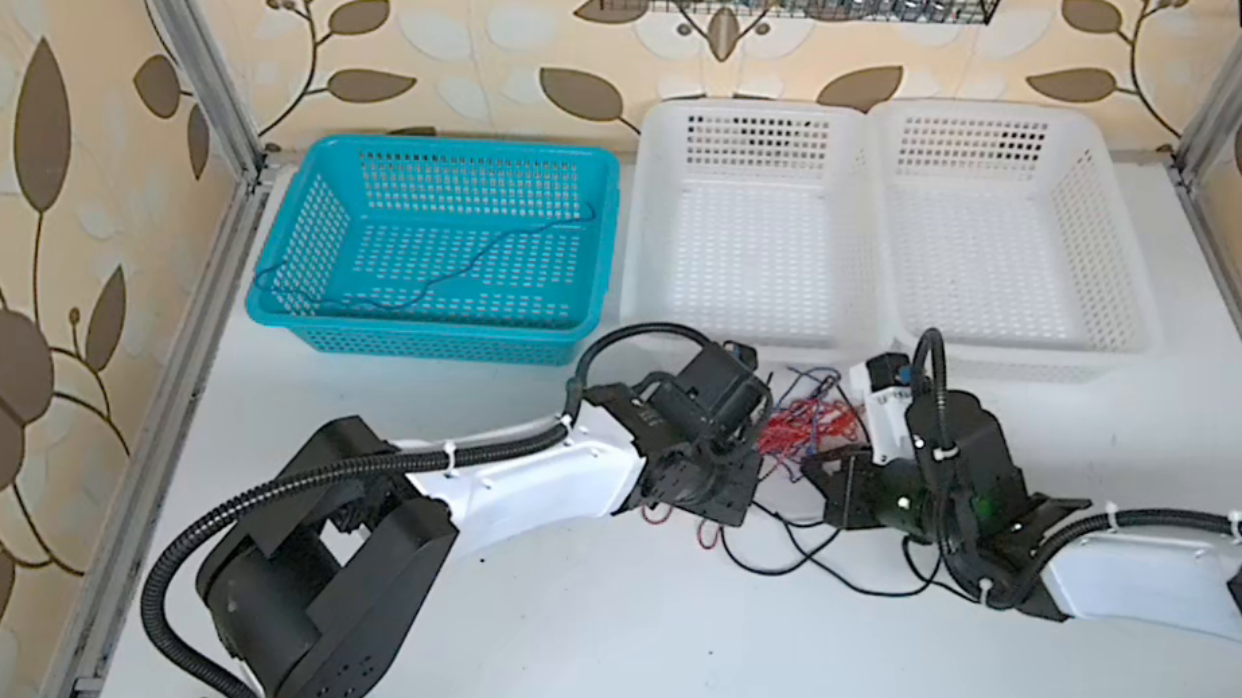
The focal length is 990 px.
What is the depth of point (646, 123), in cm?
113.3
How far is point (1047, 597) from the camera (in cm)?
65.9
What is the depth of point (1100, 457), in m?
0.972
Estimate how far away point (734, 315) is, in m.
1.077
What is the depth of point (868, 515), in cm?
81.7
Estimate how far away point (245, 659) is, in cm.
48.1
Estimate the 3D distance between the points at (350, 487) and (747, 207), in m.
0.731
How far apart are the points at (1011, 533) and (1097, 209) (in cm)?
49.3
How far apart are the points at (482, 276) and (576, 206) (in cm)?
13.3
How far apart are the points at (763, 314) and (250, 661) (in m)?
0.688
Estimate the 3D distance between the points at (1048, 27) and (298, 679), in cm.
99.6
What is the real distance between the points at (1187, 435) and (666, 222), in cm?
58.6
